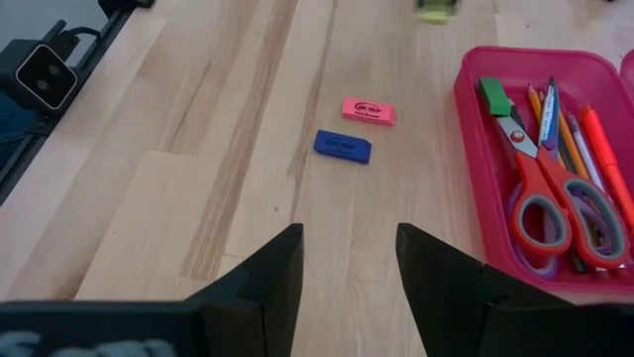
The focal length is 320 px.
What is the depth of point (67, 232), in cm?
24.5
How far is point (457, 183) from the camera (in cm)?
27.4
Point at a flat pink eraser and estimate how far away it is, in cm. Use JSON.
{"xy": [369, 110], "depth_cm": 30.1}
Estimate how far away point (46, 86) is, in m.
0.275
